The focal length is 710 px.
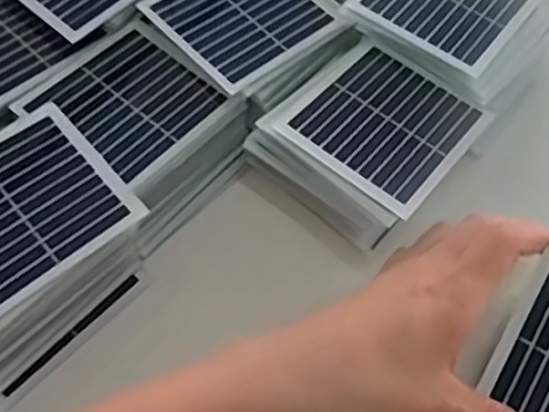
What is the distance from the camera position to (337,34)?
421 millimetres

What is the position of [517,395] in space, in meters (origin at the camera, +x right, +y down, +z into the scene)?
(0.111, 0.085, 0.323)

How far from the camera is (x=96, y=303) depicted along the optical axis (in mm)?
391

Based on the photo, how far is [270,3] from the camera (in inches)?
18.60

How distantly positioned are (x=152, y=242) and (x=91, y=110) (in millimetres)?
92

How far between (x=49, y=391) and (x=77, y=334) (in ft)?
0.092

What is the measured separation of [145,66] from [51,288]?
0.156 metres

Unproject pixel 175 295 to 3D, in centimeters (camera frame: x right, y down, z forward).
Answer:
(-5.0, 4.6, 39.8)

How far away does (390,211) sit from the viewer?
1.178ft

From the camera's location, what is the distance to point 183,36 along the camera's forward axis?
17.92 inches

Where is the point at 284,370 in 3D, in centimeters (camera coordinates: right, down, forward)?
(0.5, 6.3, 29.1)

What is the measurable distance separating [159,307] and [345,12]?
19.6cm

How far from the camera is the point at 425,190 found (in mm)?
365

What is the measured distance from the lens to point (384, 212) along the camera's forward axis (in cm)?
36.1

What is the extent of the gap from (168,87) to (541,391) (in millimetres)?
285

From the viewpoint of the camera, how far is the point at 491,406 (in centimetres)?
30.8

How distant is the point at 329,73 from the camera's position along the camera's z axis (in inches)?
16.02

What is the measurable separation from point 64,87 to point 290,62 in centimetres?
12.8
